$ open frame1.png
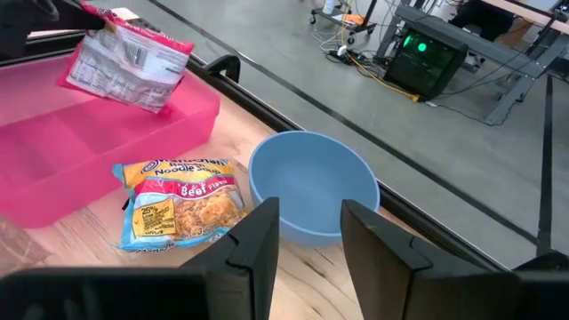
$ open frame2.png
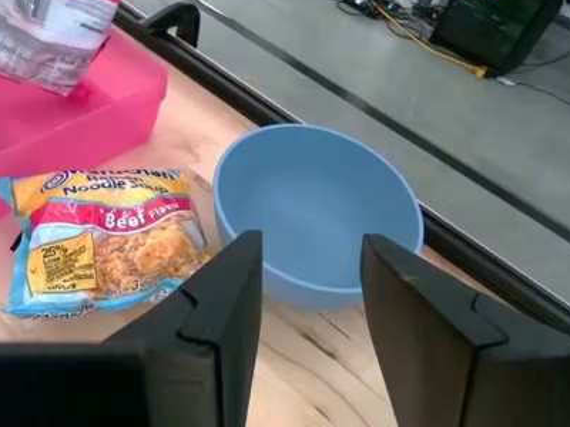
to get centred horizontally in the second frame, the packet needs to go right.
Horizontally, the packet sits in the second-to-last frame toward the left.
